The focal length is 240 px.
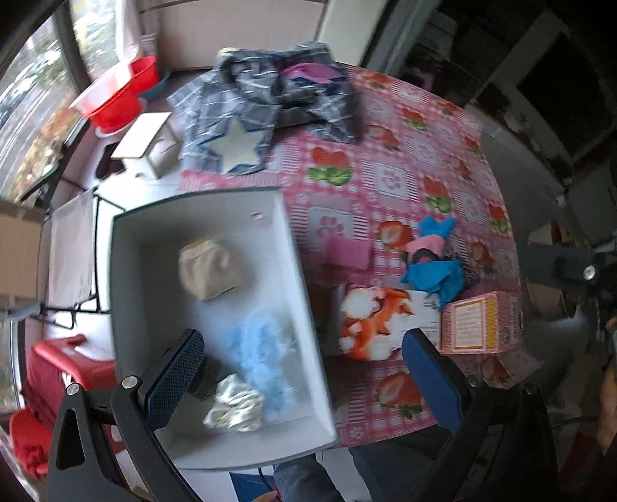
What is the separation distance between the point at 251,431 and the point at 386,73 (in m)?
1.435

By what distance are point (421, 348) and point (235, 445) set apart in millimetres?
248

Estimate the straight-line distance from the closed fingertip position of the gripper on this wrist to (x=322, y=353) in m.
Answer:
0.192

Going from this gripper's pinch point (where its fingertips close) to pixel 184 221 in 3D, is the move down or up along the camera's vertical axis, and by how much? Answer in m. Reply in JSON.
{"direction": "up", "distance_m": 0.087}

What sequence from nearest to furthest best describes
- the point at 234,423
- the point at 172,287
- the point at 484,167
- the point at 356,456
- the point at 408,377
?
the point at 234,423
the point at 172,287
the point at 408,377
the point at 356,456
the point at 484,167

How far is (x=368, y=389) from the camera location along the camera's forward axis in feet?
0.978

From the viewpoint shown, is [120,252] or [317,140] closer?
[120,252]

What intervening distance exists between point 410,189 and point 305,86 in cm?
28.1

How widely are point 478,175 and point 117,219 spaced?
2.583 ft

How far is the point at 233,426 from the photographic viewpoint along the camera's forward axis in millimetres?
197

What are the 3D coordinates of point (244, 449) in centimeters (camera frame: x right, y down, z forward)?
(-6.4, 20.4, 19.5)

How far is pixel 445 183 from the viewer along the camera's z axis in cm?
45.1

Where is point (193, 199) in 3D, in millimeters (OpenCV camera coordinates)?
(-120, -70, 234)

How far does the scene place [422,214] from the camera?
40.4cm

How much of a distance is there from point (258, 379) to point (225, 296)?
114 millimetres

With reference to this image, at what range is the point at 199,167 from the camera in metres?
0.334

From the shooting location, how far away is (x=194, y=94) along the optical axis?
1.385 feet

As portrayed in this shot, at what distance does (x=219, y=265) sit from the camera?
266 mm

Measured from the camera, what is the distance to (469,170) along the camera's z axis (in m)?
0.493

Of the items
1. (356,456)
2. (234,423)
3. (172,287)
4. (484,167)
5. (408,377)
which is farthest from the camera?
(484,167)

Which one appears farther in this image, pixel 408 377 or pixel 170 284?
pixel 408 377

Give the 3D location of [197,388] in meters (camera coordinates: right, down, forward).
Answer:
(-0.117, 0.138, 0.218)

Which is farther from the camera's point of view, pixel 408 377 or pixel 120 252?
pixel 408 377

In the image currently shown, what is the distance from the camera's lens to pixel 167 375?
0.233ft

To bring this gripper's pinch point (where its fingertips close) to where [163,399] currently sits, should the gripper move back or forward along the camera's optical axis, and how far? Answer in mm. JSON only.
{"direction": "back", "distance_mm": 65}

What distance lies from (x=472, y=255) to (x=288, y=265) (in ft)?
1.314

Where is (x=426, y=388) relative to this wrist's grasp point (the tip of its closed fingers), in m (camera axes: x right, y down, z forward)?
(0.050, 0.016, -0.054)
